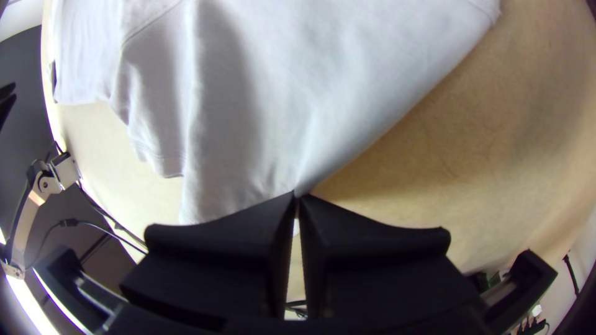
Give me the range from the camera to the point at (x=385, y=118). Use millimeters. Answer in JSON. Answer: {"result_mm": 82}
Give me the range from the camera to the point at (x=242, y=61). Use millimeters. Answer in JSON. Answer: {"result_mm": 88}
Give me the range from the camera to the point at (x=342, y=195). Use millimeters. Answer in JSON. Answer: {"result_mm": 105}
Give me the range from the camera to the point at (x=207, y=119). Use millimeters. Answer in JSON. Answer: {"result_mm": 97}
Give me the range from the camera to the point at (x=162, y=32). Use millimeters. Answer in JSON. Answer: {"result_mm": 86}
